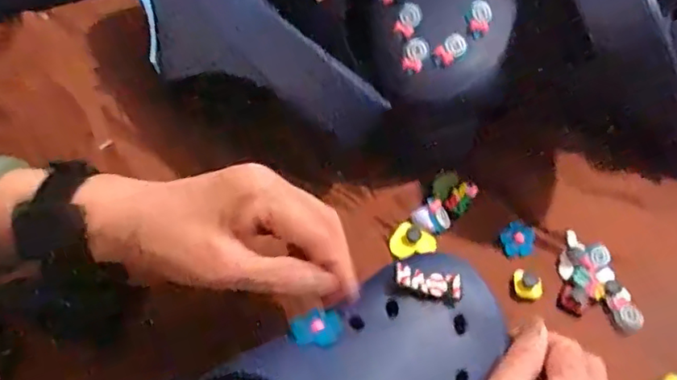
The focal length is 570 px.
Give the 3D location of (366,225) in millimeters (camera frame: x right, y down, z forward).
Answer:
(20, 26, 416)

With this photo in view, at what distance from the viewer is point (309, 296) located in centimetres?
30.1

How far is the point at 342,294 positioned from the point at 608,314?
0.201 m

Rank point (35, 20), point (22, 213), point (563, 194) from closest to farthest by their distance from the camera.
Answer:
point (22, 213), point (563, 194), point (35, 20)

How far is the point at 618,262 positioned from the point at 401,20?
23.2 cm

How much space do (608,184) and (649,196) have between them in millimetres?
33

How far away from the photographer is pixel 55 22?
1.806 ft

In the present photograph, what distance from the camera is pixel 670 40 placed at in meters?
0.418

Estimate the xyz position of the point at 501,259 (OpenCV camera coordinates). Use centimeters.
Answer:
(11.6, 5.0, 40.6)

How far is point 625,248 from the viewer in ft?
1.367

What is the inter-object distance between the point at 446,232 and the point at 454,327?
0.352ft

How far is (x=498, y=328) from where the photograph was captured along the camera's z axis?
0.335 meters

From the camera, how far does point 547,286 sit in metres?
0.394

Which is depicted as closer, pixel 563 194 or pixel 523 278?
pixel 523 278

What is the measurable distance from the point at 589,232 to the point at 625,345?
0.085 meters

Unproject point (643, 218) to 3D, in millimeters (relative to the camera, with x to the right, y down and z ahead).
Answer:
(231, 22, 431)

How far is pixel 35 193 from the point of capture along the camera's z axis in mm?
288

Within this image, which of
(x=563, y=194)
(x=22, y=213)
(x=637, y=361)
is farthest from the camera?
(x=563, y=194)

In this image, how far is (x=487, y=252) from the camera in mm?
409

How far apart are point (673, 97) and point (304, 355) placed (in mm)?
352

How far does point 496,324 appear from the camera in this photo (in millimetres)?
336

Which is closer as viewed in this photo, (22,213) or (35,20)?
(22,213)

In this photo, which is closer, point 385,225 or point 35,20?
point 385,225
